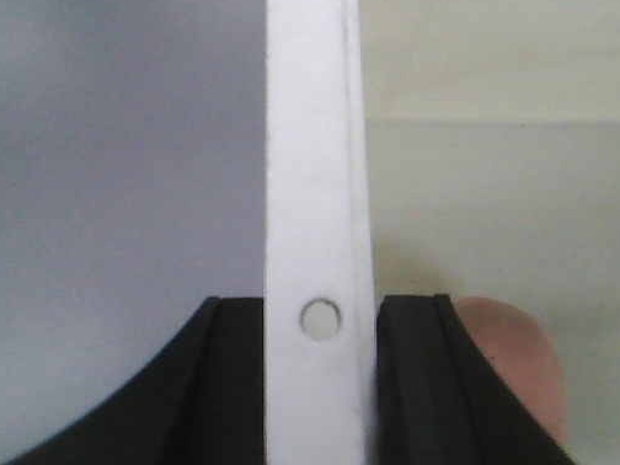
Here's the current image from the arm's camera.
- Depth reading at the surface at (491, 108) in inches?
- 13.5 in.
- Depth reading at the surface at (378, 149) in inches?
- 13.5 in.
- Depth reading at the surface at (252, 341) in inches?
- 3.8 in.
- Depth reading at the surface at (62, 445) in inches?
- 2.9 in.
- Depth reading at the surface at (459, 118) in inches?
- 13.7 in.
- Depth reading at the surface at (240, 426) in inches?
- 3.3 in.
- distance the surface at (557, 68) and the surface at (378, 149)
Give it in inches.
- 4.1 in.
